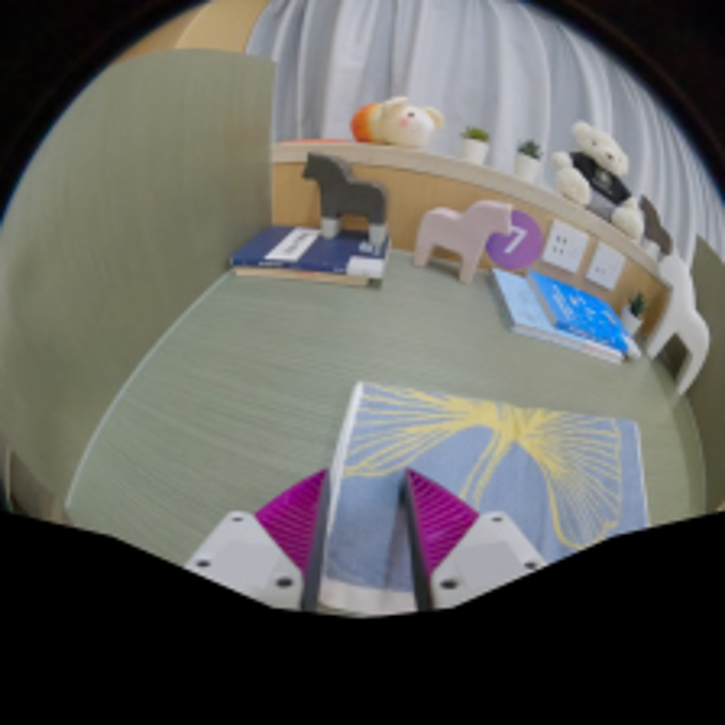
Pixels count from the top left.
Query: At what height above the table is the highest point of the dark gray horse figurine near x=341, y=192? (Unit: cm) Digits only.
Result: 16.5
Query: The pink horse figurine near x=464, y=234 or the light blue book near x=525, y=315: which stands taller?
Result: pink horse figurine
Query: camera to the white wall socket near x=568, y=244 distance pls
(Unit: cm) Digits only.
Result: 38.9
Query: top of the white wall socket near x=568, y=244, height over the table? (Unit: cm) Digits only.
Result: 14.2
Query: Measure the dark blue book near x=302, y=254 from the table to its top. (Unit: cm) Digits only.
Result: 3.3
